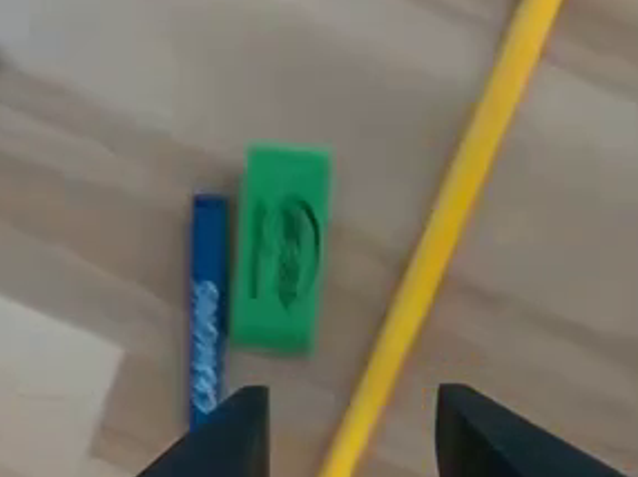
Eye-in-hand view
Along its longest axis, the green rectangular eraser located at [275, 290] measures 47 millimetres.
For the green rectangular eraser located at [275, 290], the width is 20 millimetres.
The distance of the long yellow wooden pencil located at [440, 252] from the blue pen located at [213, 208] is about 54 millimetres.
